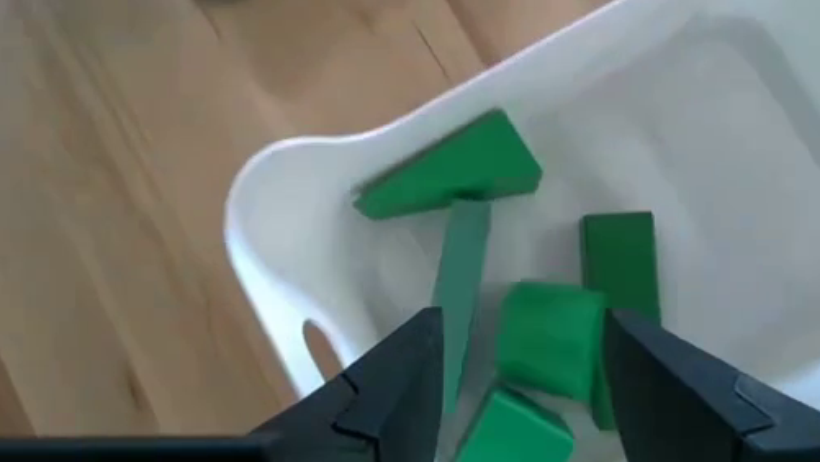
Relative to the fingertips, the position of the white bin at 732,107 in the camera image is higher.
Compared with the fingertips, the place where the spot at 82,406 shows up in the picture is lower.
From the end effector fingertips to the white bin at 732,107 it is 150 millimetres.
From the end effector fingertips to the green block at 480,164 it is 82 millimetres.
